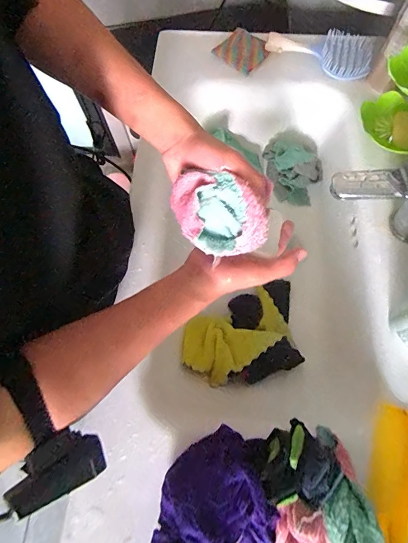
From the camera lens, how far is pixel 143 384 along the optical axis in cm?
47.6

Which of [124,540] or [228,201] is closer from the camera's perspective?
[228,201]

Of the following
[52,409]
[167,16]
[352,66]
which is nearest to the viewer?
[52,409]

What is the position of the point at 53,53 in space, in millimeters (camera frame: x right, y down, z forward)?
(-153, -223, 324)

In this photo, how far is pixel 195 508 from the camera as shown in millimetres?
380

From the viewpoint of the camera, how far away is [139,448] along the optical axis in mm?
438

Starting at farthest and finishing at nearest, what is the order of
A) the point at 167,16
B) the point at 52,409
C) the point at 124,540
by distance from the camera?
the point at 167,16
the point at 124,540
the point at 52,409

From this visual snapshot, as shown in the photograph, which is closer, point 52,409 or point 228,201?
point 52,409

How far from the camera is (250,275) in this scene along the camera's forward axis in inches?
15.58

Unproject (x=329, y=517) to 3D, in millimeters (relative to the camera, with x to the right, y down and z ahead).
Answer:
(116, 218, 380)

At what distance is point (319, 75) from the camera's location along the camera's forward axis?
1.862 ft

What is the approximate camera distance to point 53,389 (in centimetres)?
30.6

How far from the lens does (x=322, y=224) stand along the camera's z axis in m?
0.606

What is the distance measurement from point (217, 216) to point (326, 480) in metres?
0.260

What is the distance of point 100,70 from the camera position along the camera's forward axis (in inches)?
12.99

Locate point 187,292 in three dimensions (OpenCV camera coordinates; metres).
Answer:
(-0.017, 0.017, 0.389)

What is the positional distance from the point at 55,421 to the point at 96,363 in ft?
0.160

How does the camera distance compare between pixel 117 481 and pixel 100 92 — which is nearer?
pixel 100 92

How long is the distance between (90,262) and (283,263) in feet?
0.735

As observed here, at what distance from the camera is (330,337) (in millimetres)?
552

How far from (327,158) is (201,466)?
20.20 inches

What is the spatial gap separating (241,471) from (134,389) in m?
0.152

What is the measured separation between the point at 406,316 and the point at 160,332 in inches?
10.83
